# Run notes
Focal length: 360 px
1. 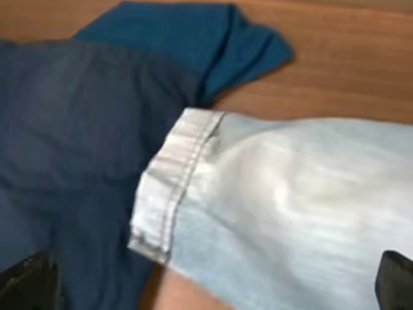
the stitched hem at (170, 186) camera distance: 27.8 cm
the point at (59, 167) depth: 30.3 cm
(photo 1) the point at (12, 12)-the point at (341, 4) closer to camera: the point at (341, 4)
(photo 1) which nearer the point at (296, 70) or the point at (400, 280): the point at (400, 280)
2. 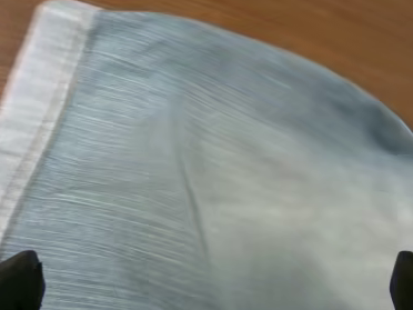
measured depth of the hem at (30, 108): 21.8 cm
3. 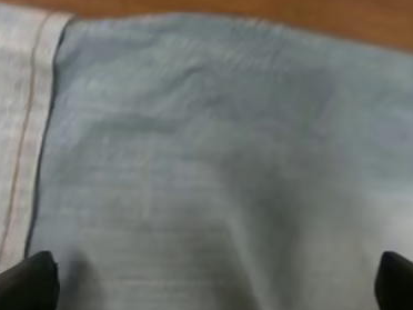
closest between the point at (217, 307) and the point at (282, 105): the point at (217, 307)
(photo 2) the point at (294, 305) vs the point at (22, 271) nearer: the point at (22, 271)
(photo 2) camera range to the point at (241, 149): 25.5 cm
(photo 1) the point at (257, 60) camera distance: 33.4 cm
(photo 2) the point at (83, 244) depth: 20.5 cm
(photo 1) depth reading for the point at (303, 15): 35.6 cm
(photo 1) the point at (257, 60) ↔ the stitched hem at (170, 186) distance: 14.6 cm
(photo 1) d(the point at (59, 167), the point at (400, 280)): 27.7 cm
